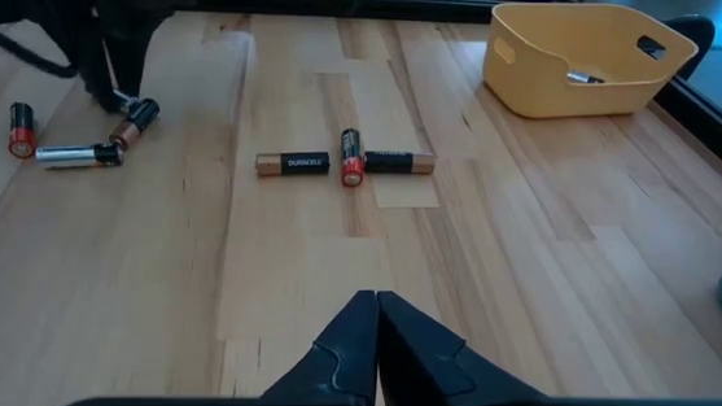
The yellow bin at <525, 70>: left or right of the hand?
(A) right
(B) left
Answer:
A
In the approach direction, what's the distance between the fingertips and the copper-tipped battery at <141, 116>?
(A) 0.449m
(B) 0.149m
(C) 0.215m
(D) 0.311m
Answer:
C
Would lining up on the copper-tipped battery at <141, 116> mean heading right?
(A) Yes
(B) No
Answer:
B
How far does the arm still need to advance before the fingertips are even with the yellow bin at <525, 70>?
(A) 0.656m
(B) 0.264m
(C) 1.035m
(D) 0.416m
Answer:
B
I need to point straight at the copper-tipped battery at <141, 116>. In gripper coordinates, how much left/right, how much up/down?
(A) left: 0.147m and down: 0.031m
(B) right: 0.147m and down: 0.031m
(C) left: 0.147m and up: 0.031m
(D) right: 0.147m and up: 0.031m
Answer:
C
